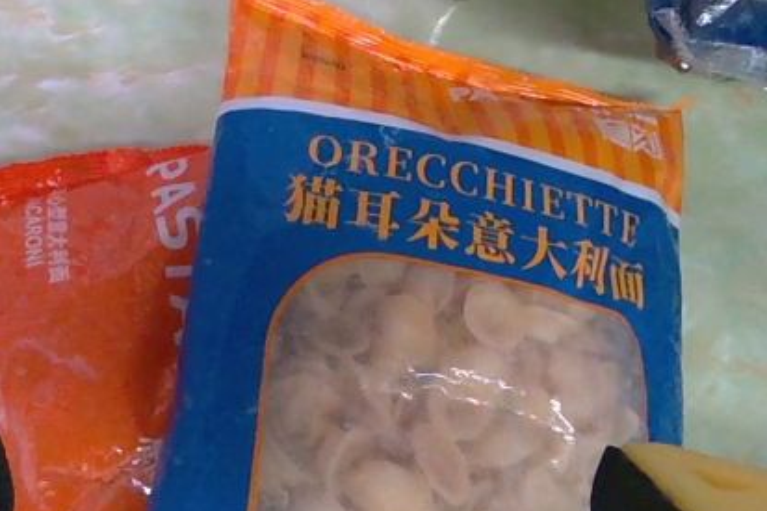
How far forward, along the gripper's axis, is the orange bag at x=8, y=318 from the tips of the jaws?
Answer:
about 11.2 centimeters
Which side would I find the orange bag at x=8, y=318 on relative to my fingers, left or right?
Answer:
left
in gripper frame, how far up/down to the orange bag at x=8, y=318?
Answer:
down 7.0 centimeters
